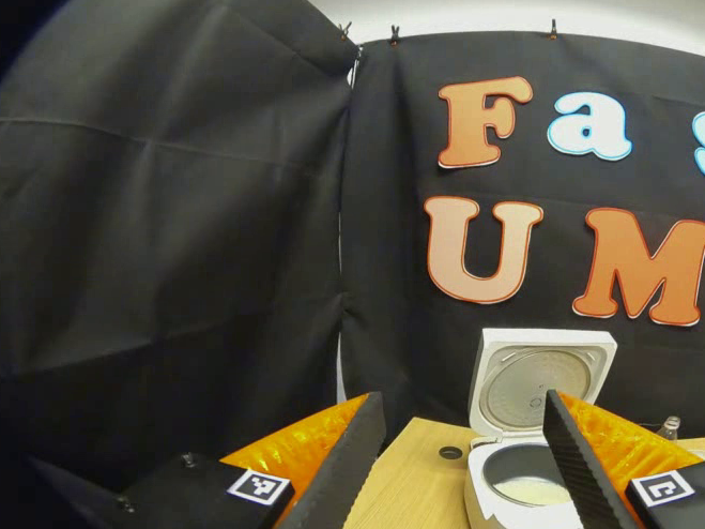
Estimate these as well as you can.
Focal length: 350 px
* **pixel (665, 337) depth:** 0.57 m
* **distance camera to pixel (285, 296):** 0.91 m
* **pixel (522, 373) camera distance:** 0.45 m
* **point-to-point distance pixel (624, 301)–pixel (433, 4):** 1.32 m
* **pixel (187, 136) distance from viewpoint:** 0.61 m
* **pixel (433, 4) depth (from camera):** 0.91 m
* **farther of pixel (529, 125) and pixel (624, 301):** Pixel (529, 125)
